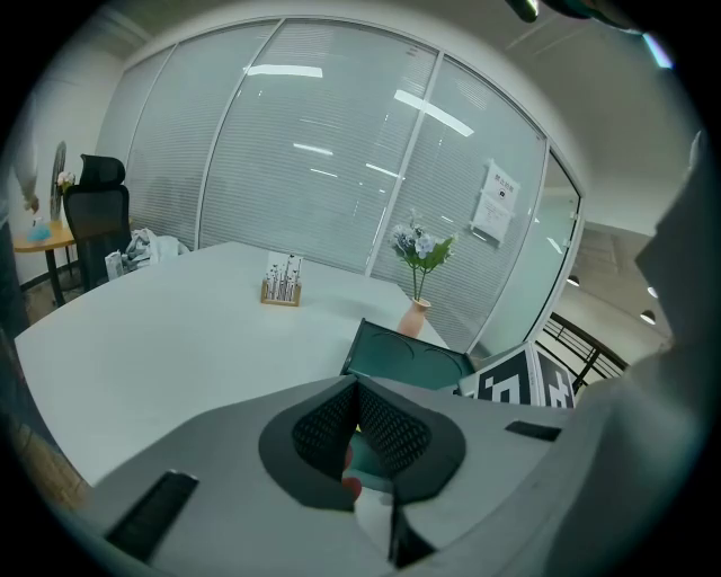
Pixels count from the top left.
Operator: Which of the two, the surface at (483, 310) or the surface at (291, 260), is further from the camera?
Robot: surface at (483, 310)
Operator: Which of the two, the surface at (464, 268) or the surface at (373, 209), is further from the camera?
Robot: surface at (464, 268)
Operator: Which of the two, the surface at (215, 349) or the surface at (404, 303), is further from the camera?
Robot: surface at (404, 303)
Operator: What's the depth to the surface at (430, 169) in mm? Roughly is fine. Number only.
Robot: 821
